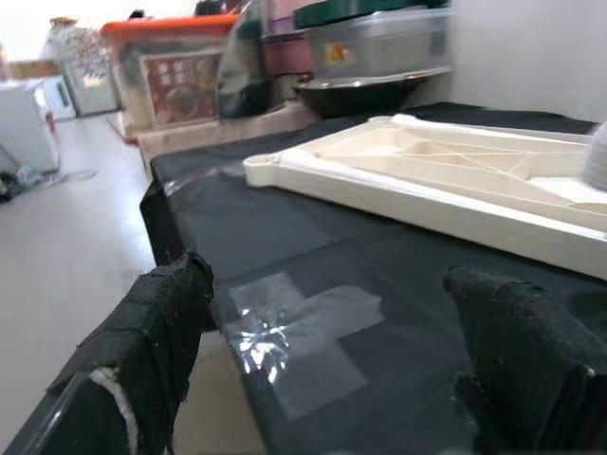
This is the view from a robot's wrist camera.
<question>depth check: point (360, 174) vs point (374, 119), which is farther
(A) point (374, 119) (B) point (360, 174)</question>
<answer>(A) point (374, 119)</answer>
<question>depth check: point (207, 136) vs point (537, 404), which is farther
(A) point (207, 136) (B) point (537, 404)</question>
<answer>(A) point (207, 136)</answer>
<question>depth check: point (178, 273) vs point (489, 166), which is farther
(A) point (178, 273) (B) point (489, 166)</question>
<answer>(B) point (489, 166)</answer>
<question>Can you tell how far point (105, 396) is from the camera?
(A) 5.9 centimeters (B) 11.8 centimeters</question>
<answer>(A) 5.9 centimeters</answer>
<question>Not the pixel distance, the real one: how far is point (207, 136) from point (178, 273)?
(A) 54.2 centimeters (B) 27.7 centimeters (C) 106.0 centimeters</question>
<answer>(C) 106.0 centimeters</answer>
